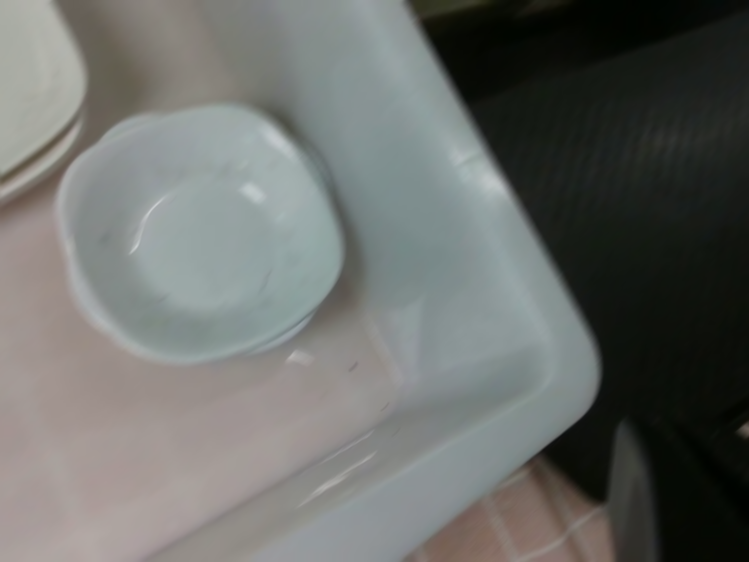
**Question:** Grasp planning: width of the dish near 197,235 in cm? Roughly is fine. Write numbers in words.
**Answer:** thirteen centimetres

